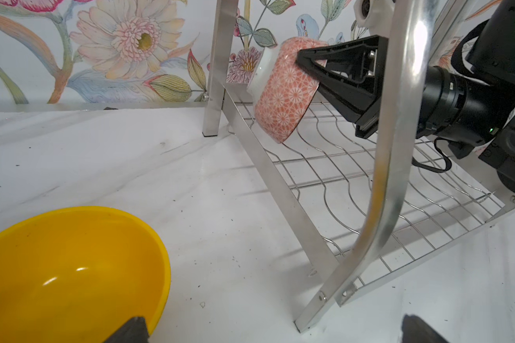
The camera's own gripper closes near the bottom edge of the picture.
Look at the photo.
### How much reach is still needed along the approach axis to get level with the orange-yellow bowl near (41, 308), in cm?
6.3

### How far should the hand move laterally to line up with the orange-yellow bowl near (41, 308), in cm?
15.4 to the left

### How far sideways must you move the gripper to be aligned with the leg near (219, 36), in cm?
5.6 to the left

### Given the wrist camera frame, should the end effector be moved up or down to point directly at the leg near (219, 36)?
up

### How far ahead of your fingertips is the leg near (219, 36), counting only the way the gripper faces, in cm?
26.4

